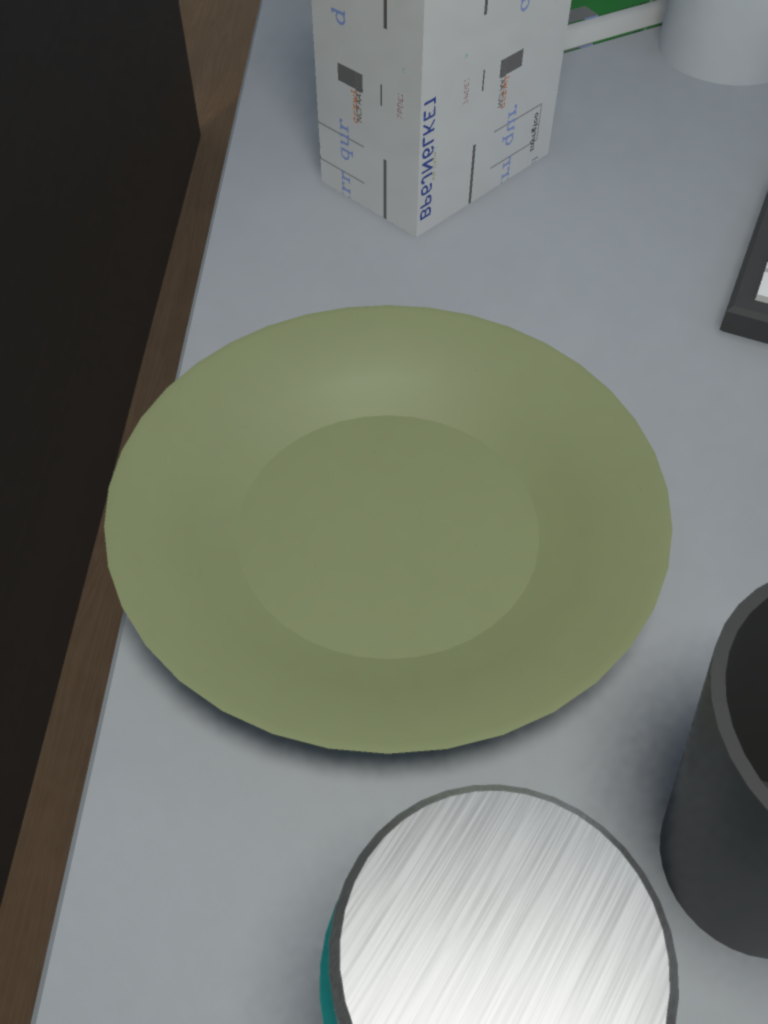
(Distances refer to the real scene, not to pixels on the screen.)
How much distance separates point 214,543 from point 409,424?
0.090 metres

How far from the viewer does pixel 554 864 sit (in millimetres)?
165

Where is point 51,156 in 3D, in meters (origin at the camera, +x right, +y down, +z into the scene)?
(-0.402, -0.430, 1.136)

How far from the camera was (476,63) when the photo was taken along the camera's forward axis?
39.8cm

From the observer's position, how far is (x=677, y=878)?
0.250 meters

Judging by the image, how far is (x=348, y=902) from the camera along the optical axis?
16.1 centimetres

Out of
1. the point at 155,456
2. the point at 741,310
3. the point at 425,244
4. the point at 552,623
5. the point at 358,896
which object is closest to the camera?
the point at 358,896

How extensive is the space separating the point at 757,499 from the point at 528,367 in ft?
0.318

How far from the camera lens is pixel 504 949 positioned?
15.6 cm

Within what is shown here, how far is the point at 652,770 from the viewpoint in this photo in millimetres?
280

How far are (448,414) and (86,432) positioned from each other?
3.345 ft

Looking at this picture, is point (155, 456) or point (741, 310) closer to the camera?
point (155, 456)

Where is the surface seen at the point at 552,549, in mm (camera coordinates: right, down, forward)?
(58, 13, 323)

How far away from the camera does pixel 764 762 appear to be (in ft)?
0.879

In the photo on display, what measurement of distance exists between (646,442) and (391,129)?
18.5 cm

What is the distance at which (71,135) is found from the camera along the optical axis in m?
1.203

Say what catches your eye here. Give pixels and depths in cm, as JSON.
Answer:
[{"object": "plate", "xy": [388, 529], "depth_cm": 33.0}]

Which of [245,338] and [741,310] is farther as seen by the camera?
[741,310]
